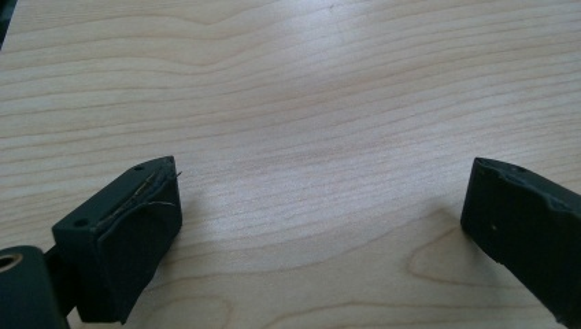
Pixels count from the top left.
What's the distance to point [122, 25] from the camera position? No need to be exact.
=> about 136mm
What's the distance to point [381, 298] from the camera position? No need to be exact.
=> about 87mm
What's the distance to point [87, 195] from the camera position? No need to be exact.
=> about 101mm
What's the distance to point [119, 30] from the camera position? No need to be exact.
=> about 135mm
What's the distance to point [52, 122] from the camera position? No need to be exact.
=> about 114mm
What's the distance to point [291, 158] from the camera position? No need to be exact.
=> about 107mm
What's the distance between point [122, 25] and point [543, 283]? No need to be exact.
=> about 174mm
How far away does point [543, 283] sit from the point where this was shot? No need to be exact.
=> about 60mm
